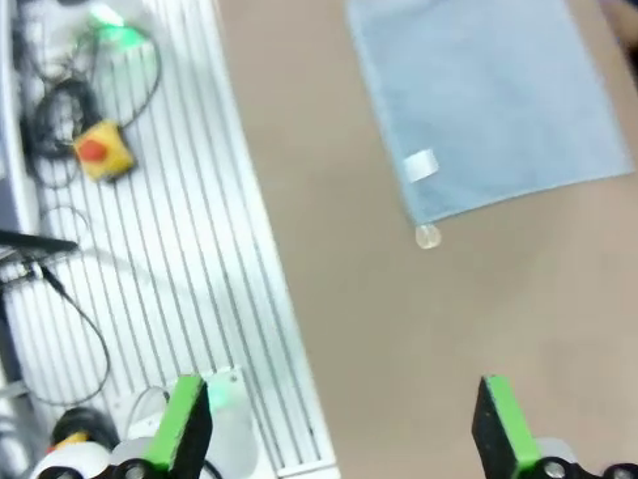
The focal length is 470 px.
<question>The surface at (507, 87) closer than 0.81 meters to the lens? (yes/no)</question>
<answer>Yes</answer>
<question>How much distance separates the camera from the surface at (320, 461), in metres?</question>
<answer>The surface at (320, 461) sits about 0.700 meters away.</answer>
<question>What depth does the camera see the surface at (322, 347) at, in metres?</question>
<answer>About 0.578 meters.</answer>
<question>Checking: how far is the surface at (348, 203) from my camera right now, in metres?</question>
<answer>I'd say 0.593 meters.</answer>
